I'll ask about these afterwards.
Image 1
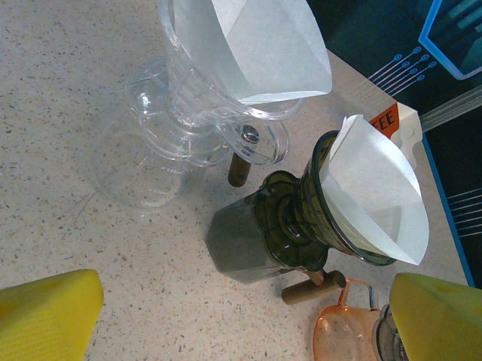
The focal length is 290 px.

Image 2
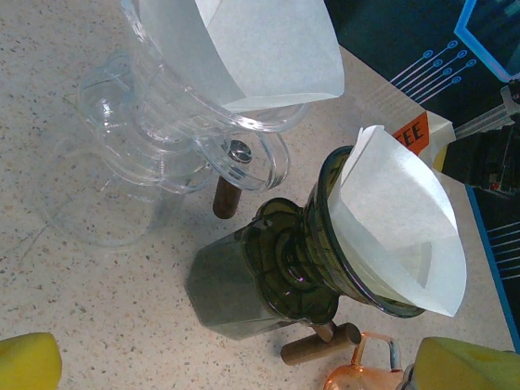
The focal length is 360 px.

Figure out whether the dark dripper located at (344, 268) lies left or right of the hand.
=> For the dark dripper located at (344, 268), it's right.
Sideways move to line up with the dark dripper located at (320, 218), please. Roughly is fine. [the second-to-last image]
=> Probably 49 mm right.
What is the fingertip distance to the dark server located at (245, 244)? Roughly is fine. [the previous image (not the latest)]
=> Something like 173 mm.
